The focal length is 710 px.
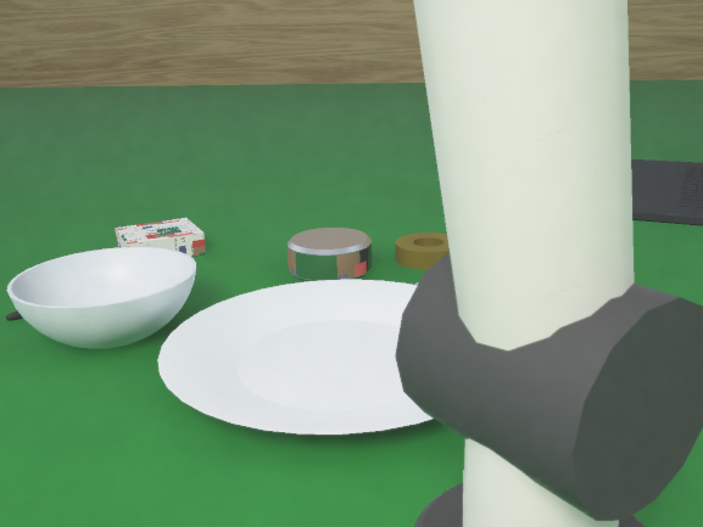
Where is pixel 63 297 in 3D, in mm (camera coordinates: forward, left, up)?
(617, 250, -30)

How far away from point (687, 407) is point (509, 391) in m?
0.067

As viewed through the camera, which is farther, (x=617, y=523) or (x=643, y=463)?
(x=617, y=523)

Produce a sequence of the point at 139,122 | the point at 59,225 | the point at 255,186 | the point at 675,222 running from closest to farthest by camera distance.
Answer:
the point at 675,222
the point at 59,225
the point at 255,186
the point at 139,122

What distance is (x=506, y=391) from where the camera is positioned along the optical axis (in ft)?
0.772

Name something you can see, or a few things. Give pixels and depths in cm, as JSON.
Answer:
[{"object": "box", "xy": [163, 236], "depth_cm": 77.0}, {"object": "can", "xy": [329, 254], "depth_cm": 67.9}, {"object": "plate", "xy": [296, 358], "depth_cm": 53.2}]

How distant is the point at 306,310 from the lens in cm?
60.7

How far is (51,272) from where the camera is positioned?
61.6 cm

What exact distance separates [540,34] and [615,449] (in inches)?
5.15

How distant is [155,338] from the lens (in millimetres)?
582

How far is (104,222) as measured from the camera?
3.083ft

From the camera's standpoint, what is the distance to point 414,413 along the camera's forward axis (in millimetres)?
431

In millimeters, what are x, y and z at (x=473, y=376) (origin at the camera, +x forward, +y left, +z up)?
(247, -42, -39)

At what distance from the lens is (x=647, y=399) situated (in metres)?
0.232

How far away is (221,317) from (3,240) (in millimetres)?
440

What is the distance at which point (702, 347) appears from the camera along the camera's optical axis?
0.245 meters

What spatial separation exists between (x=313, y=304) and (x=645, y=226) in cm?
45.0

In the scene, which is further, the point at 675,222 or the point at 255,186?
the point at 255,186
